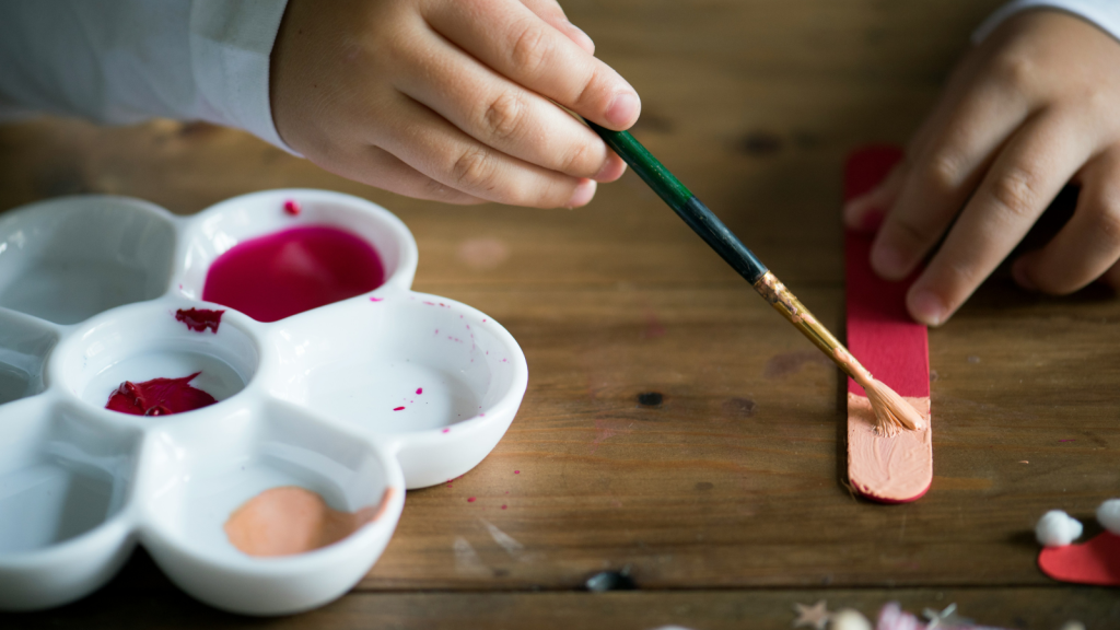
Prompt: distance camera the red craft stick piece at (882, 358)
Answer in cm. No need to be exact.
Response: 27

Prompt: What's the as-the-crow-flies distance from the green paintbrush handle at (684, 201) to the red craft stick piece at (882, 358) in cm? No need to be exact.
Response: 6

